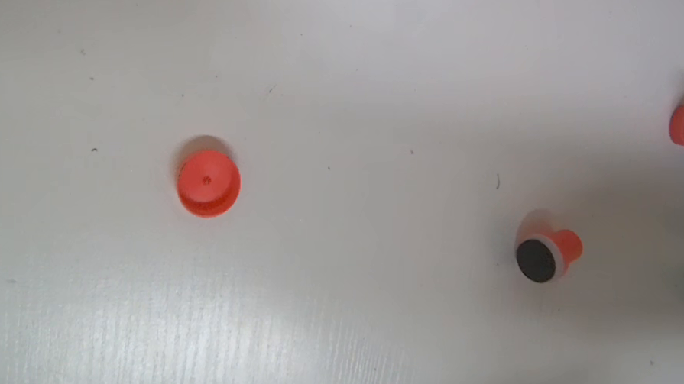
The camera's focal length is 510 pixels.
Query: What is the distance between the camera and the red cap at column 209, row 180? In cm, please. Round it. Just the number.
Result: 22
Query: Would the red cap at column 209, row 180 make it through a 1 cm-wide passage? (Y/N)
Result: N
